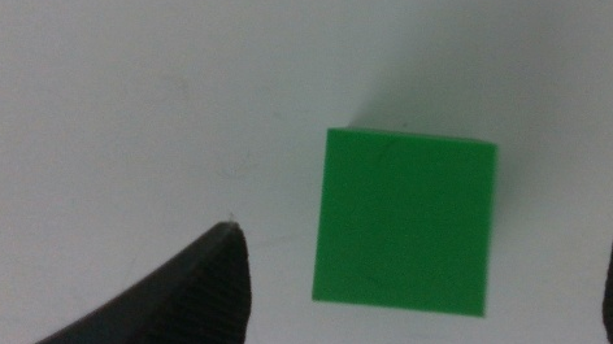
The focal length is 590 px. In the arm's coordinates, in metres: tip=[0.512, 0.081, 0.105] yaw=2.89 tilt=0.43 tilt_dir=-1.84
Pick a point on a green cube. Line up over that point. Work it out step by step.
Green cube: pixel (404, 221)
Where the gripper would land: (413, 246)
Offset right in the picture ≈ -0.002 m
Offset up in the picture ≈ 0.008 m
Picture right, in the arm's axes = (cos(yaw), sin(yaw)) = (cos(2.89), sin(2.89)) = (-0.969, 0.249)
Picture up, in the arm's axes = (-sin(yaw), cos(yaw)) = (-0.249, -0.969)
Move = offset right × picture right + offset up × picture up = -0.002 × (-0.969, 0.249) + 0.008 × (-0.249, -0.969) = (0.000, -0.008) m
New position = tip + move = (0.512, 0.081) + (0.000, -0.008) = (0.512, 0.073) m
Distance to move = √(0.000² + (-0.008)²) = 0.008 m
Lined up already (within 0.02 m)? 0.008 < 0.02, so yes
